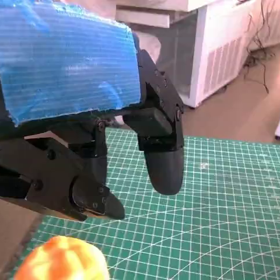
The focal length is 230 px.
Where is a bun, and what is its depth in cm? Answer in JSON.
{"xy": [61, 262], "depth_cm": 16.1}
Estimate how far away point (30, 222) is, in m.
0.257
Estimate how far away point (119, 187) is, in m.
0.288
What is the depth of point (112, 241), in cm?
23.5
